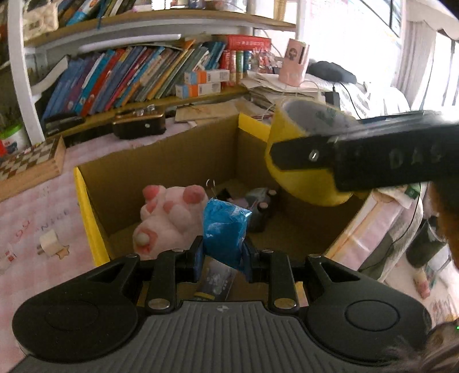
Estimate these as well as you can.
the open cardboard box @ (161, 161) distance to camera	0.26 m.
